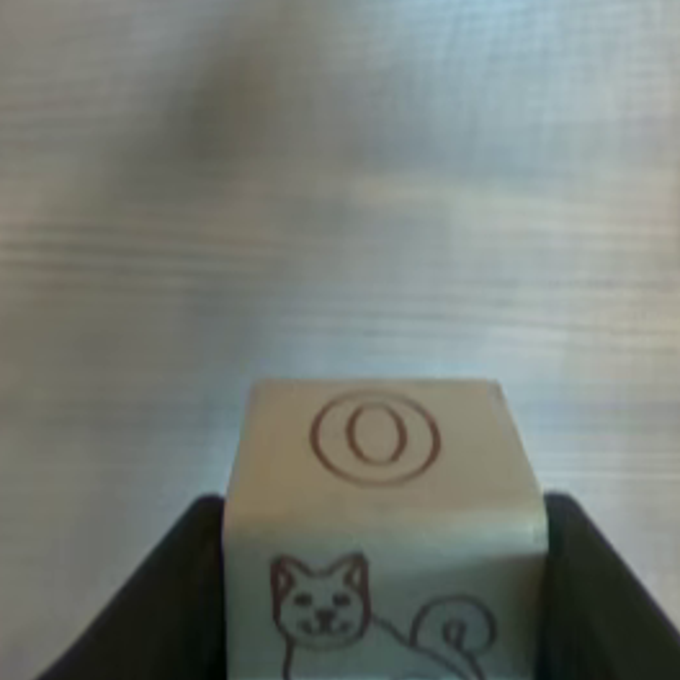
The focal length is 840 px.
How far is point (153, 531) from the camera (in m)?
0.275
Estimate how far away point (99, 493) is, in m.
0.271
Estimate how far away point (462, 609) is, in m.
0.080
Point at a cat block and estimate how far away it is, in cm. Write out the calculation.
Pixel: (382, 498)
Edges: (225, 544), (544, 544)
Span in the image = 544 - 225 = 319 px
Physical span ≈ 3.0 cm
Depth = focal length · physical span / span in the image = 840 · 3.0 / 319 = 7.9 cm
